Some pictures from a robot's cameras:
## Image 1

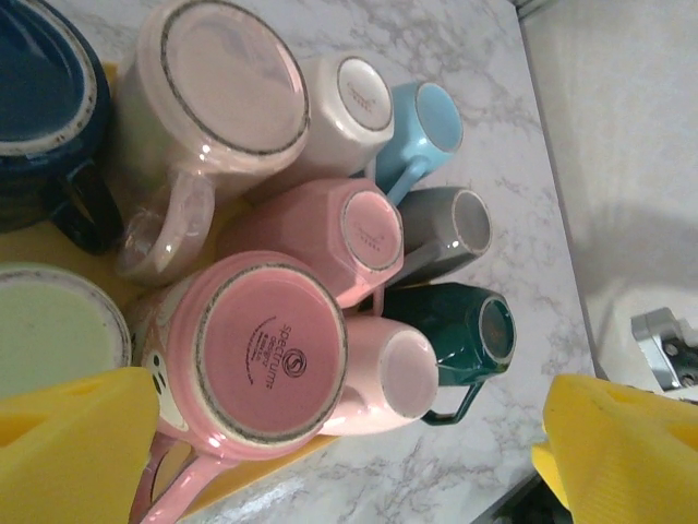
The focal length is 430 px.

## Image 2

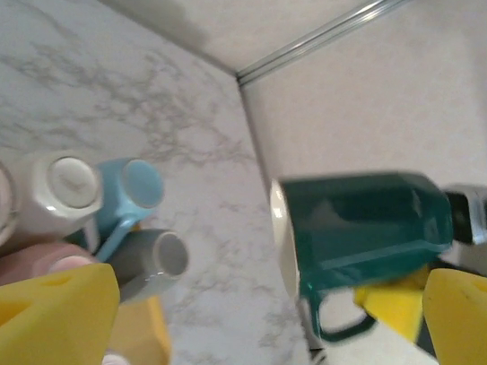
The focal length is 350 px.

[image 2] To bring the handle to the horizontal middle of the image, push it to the left.
